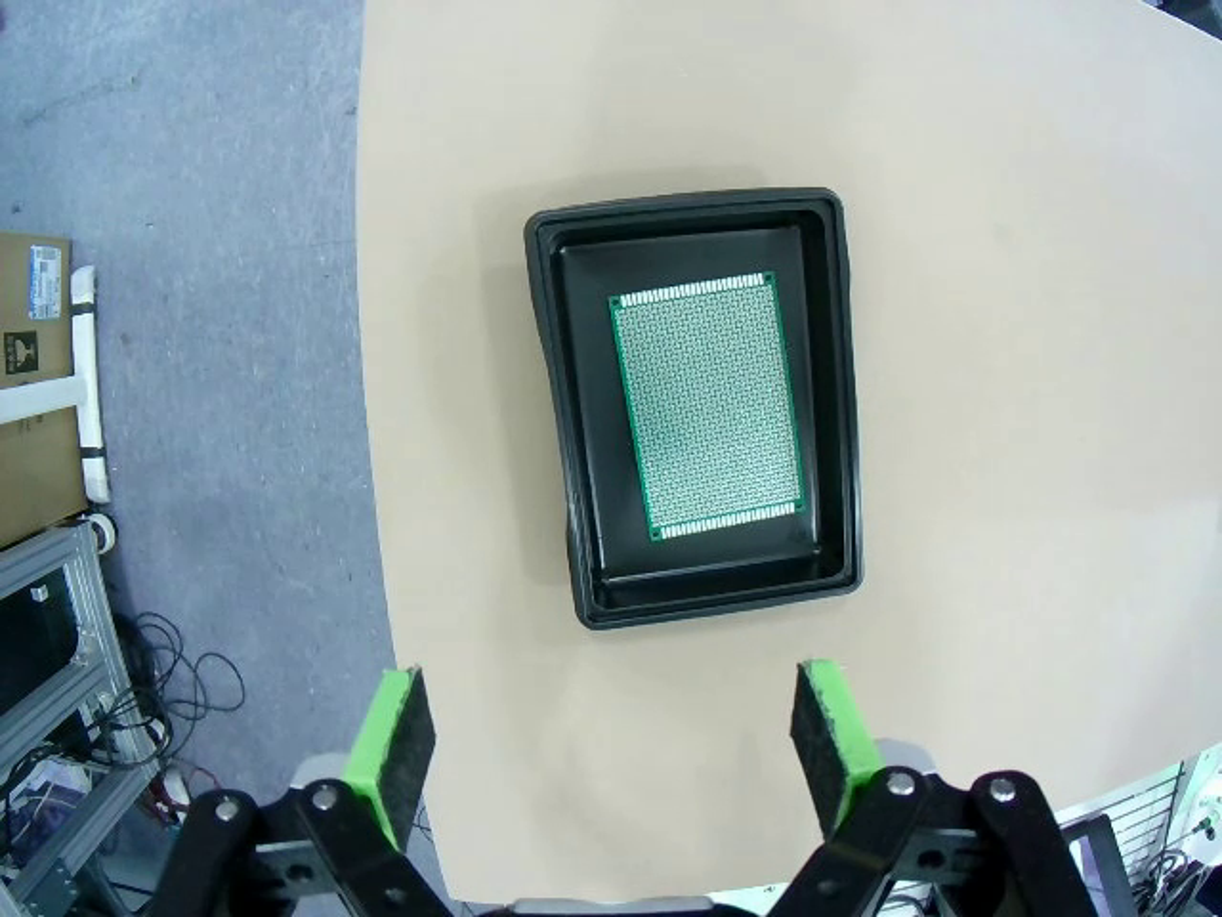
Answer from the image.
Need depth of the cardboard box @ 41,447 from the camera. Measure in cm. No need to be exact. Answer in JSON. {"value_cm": 103}
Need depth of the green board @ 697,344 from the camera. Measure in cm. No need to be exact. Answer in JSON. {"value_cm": 32}
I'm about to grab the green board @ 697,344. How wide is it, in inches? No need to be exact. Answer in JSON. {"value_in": 3}
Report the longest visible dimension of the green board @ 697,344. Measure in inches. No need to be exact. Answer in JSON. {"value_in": 5}
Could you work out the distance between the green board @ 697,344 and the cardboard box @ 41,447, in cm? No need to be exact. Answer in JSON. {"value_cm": 137}
